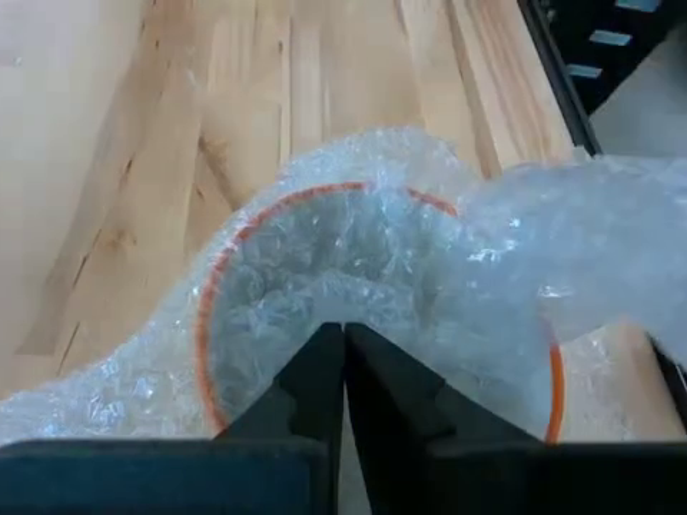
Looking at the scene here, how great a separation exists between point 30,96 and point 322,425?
216 millimetres

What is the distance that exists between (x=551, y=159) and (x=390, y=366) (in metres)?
0.207

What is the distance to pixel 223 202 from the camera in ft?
0.648

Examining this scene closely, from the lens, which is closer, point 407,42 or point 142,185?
point 142,185

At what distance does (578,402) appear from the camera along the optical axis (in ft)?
0.635

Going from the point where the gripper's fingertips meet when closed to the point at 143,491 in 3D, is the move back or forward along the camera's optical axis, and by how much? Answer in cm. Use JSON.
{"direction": "back", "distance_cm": 7.6}

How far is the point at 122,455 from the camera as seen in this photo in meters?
0.033

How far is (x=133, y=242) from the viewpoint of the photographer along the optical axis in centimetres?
18.0

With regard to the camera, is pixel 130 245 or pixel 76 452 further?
pixel 130 245

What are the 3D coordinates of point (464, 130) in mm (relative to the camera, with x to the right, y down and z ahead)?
(62, -66, 247)

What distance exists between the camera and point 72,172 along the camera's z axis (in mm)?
186

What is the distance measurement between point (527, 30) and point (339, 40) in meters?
0.127

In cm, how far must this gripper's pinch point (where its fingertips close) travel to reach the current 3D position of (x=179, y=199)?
11.8

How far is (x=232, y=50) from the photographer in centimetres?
23.7

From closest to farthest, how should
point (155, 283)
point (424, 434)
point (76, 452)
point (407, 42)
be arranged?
point (76, 452) < point (424, 434) < point (155, 283) < point (407, 42)

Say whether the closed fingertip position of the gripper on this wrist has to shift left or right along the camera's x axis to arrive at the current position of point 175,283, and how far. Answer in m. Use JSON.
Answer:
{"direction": "left", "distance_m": 0.066}

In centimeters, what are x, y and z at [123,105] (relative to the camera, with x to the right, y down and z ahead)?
(-10.2, -7.1, 20.6)

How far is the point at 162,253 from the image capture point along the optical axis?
181 mm

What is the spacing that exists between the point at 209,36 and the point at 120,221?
117mm

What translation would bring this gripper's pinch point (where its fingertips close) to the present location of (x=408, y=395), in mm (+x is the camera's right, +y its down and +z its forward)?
(10, 0, -39)

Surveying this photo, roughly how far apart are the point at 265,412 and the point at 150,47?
22.3cm

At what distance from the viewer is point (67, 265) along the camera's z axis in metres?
0.169

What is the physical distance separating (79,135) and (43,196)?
1.32 inches

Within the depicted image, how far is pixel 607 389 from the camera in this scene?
19.9cm

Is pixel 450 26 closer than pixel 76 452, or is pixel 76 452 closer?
pixel 76 452

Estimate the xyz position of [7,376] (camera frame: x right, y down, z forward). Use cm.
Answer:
(-11.6, 4.1, 14.8)

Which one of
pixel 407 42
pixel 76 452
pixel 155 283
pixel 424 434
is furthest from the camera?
pixel 407 42
